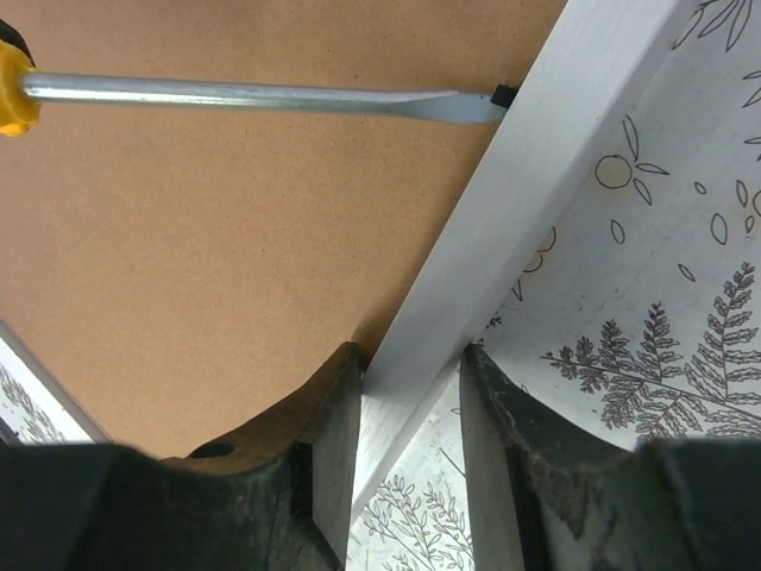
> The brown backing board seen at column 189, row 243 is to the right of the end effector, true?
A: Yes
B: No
B
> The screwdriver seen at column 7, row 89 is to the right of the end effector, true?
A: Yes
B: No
B
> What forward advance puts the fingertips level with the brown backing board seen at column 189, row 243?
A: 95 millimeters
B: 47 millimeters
B
